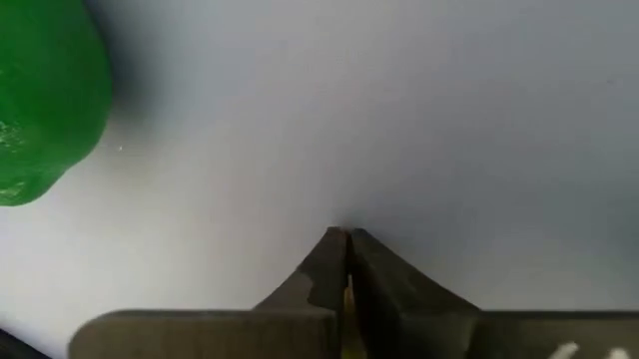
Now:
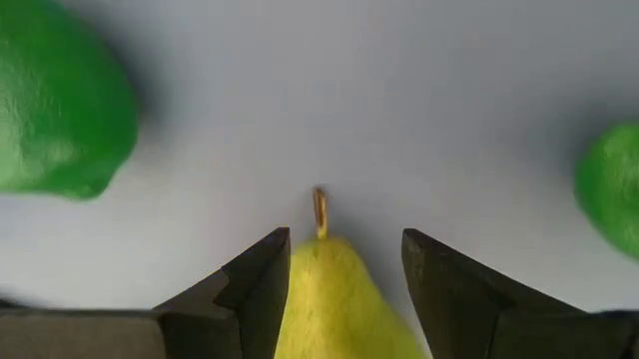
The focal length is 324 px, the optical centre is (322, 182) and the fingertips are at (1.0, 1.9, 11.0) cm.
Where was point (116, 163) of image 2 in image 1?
[68, 161]
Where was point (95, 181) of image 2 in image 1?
[32, 182]
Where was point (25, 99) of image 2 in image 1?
out of view
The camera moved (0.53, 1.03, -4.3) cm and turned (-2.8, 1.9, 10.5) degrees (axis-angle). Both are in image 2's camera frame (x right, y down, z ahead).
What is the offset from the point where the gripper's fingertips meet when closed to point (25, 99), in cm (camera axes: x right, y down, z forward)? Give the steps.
In image 1: out of view, so can't triangulate
Depth by eye ≈ 10.4 cm
Right of the camera = (x - centre x) * depth / focal length = (25 - 322) * 10.4 / 324 = -9.5 cm
Down from the camera = (y - centre y) * depth / focal length = (99 - 182) * 10.4 / 324 = -2.7 cm
Offset = (right, down, depth) - fingertips = (-9.5, -2.7, 10.4) - (1.0, 1.9, 11.0) = (-10.5, -4.6, -0.6) cm
Between the fingers? no
